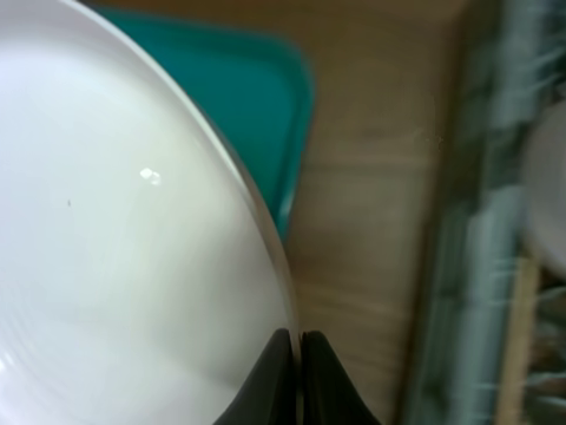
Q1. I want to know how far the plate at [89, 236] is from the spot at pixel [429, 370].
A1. Approximately 17.9cm

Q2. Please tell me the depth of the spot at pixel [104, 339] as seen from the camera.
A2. Approximately 14.2cm

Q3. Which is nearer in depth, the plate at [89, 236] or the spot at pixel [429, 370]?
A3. The plate at [89, 236]

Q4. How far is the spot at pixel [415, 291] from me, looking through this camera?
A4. Approximately 26.3cm

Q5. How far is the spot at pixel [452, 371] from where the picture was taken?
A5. Approximately 18.9cm

